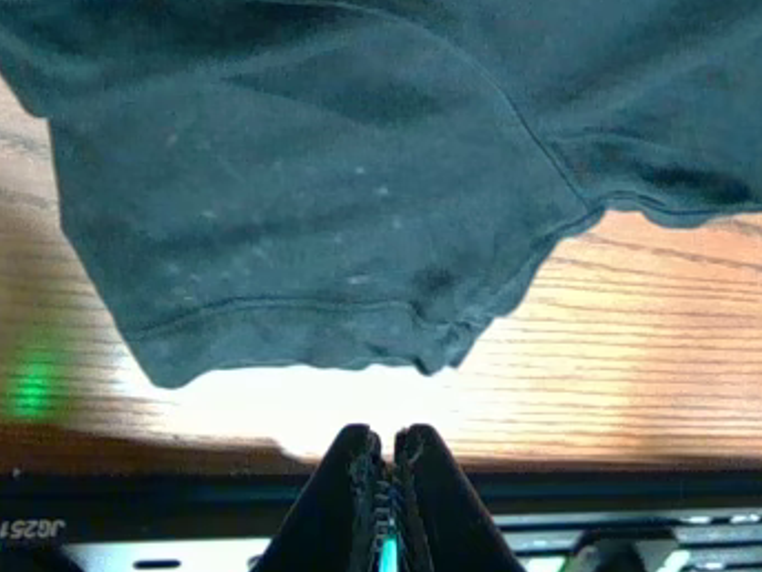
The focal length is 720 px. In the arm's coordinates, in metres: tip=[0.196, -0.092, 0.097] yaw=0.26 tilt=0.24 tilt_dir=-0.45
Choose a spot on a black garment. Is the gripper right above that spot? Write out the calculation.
Black garment: at (384, 36)
Spot straight below the gripper: (311, 91)
Gap right in the picture ≈ 0.019 m
Gap up in the picture ≈ 0.014 m
Picture right, in the arm's axes = (cos(yaw), sin(yaw)) = (cos(0.26), sin(0.26)) = (0.966, 0.257)
Picture up, in the arm's axes = (-sin(yaw), cos(yaw)) = (-0.257, 0.966)
Move = gap right × picture right + gap up × picture up = 0.019 × (0.966, 0.257) + 0.014 × (-0.257, 0.966) = (0.015, 0.018) m
Target = tip + move = (0.196, -0.092) + (0.015, 0.018) = (0.211, -0.074) m
Distance to move = √(0.015² + 0.018²) = 0.023 m
Lined up (within 0.02 m)? 0.023 ≥ 0.02, so no
